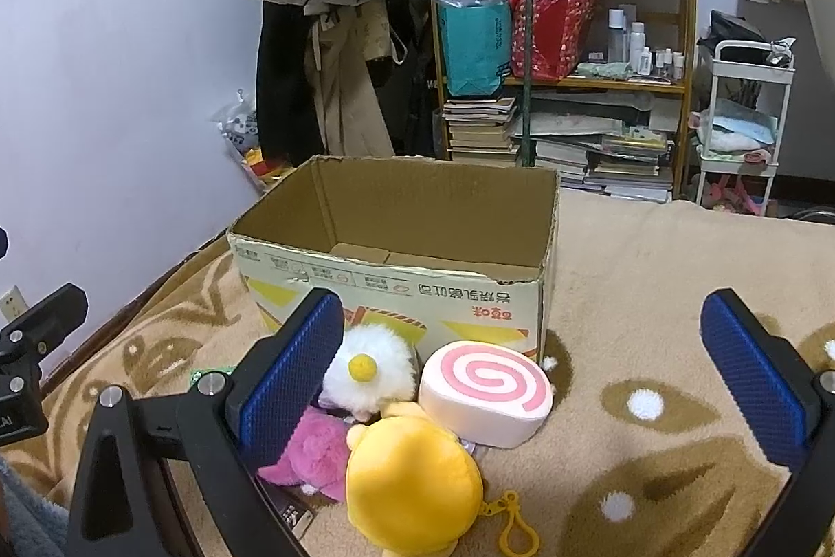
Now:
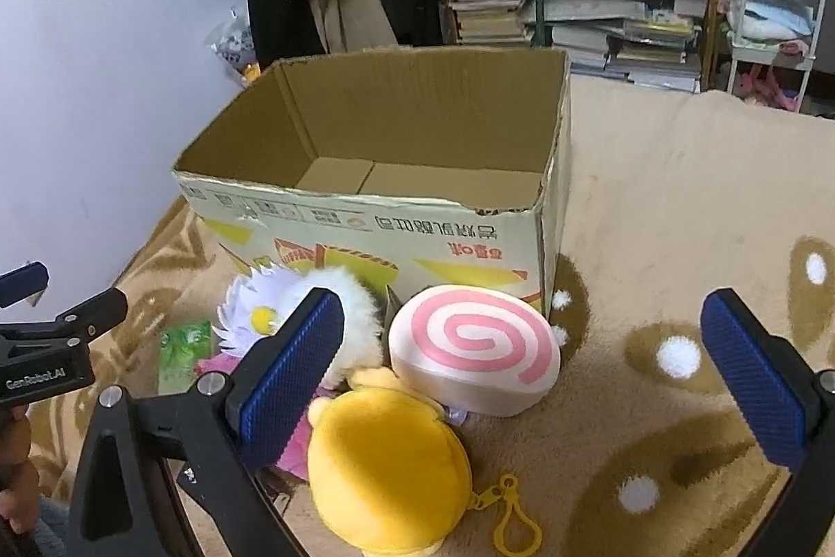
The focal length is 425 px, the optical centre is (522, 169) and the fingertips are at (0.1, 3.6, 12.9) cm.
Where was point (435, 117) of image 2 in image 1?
[447, 217]
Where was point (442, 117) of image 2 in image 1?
[453, 217]
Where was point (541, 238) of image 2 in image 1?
[541, 304]
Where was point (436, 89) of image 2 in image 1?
[449, 194]
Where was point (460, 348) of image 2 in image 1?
[477, 384]
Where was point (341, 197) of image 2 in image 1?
[394, 268]
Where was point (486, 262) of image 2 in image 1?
[499, 322]
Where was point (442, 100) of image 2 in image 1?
[453, 203]
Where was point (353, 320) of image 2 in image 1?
[394, 361]
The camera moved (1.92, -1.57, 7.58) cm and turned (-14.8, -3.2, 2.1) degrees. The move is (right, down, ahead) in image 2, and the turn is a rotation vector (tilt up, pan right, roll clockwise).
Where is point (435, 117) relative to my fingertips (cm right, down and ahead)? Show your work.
In image 1: (447, 217)
Lens distortion: small
Without the rotation = (447, 217) rotated by (14.8, 3.2, -2.1) degrees = (471, 109)
Disparity in x = 471 - 435 = 36 px
Pixels from centre = 471 - 522 = -51 px
Depth = (focal length · move right - pixels from centre · move ahead) / disparity = (425 · 1.92 - (-51) · 7.58) / 36 = (816 - (-386.58)) / 36 = 1202.58 / 36 = 33.4 cm
Right of the camera ≈ -7.0 cm
Down from the camera ≈ -4.2 cm
Offset = (right, down, depth) - fingertips = (-7.0, -4.2, 33.4) - (0.1, 3.6, 12.9) = (-7.1, -7.8, 20.5) cm
If I closed now, would that point be between the fingertips? no
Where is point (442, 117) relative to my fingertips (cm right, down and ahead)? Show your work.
In image 1: (453, 217)
Lens distortion: small
Without the rotation = (453, 217) rotated by (14.8, 3.2, -2.1) degrees = (477, 109)
Disparity in x = 477 - 442 = 35 px
Pixels from centre = 477 - 522 = -45 px
Depth = (focal length · move right - pixels from centre · move ahead) / disparity = (425 · 1.92 - (-45) · 7.58) / 35 = (816 - (-341.1)) / 35 = 1157.1 / 35 = 33.1 cm
Right of the camera ≈ -6.4 cm
Down from the camera ≈ -4.1 cm
Offset = (right, down, depth) - fingertips = (-6.4, -4.1, 33.1) - (0.1, 3.6, 12.9) = (-6.5, -7.7, 20.2) cm
If I closed now, would that point be between the fingertips? no
